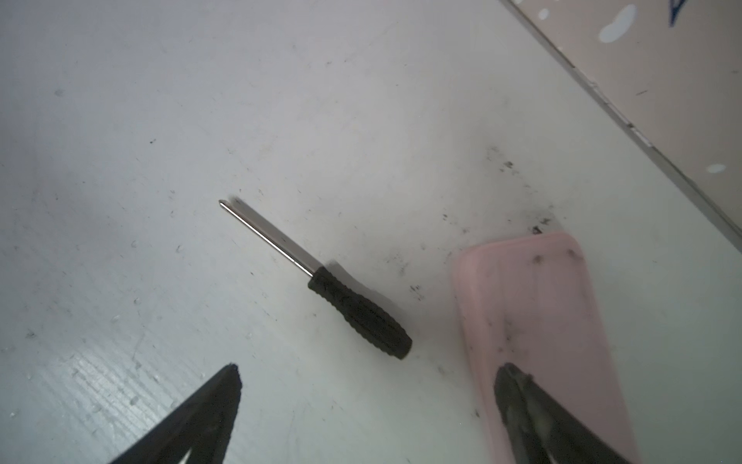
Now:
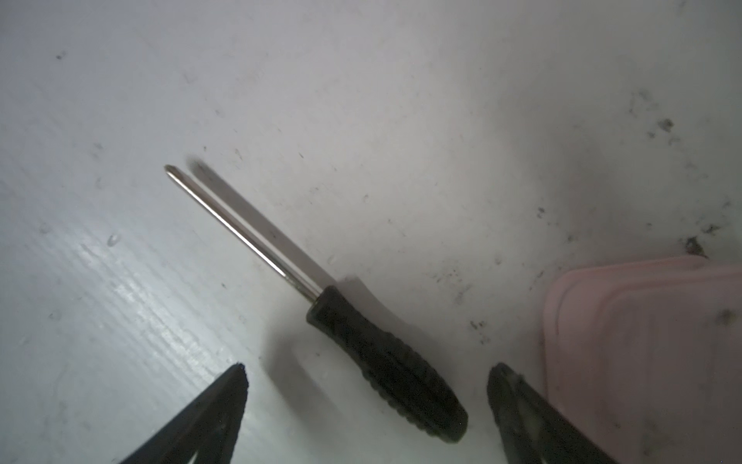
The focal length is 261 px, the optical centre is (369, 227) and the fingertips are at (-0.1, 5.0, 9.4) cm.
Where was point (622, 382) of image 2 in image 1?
[489, 299]
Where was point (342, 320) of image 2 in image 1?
[330, 283]
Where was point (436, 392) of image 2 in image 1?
[390, 324]
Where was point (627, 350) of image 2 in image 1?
[489, 281]
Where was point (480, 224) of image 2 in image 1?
[410, 226]
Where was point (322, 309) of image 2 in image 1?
[317, 277]
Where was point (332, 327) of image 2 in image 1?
[324, 287]
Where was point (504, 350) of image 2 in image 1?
[433, 303]
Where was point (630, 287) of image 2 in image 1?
[488, 247]
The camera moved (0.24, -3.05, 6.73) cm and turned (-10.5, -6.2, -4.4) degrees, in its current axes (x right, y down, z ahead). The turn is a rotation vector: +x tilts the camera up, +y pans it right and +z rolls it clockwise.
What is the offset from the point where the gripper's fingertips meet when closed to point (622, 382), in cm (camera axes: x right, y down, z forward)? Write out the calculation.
In image 1: (489, 299)
Lens distortion: small
Without the rotation = (489, 299) rotated by (10.5, 6.2, 4.4) degrees = (516, 262)
Disparity in y = 262 − 382 = -120 px
Pixels from centre = 262 − 227 = 35 px
Depth = (focal length × move down − pixels from centre × move ahead) / disparity = (261 × (-3.05) − 35 × 6.73) / (-120) = (-796.05 − 235.55) / (-120) = -1031.6 / (-120) = 8.6 cm
Right of the camera ≈ 8.4 cm
Down from the camera ≈ 4.8 cm
From the fingertips = (right, down, depth) − fingertips = (8.4, 4.8, 8.6) − (-0.1, 5.0, 9.4) = (8.5, -0.2, -0.8) cm
If I closed now, would that point be between the fingertips? no
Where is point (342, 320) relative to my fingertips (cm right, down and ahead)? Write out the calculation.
In image 1: (330, 283)
Lens distortion: small
Without the rotation = (330, 283) rotated by (10.5, 6.2, 4.4) degrees = (357, 232)
Disparity in y = 232 − 320 = -88 px
Pixels from centre = 232 − 227 = 5 px
Depth = (focal length × move down − pixels from centre × move ahead) / disparity = (261 × (-3.05) − 5 × 6.73) / (-88) = (-796.05 − 33.65) / (-88) = -829.7 / (-88) = 9.4 cm
Right of the camera ≈ -1.0 cm
Down from the camera ≈ 3.1 cm
From the fingertips = (right, down, depth) − fingertips = (-1.0, 3.1, 9.4) − (-0.1, 5.0, 9.4) = (-0.9, -1.9, 0.0) cm
If I closed now, would that point be between the fingertips? maybe
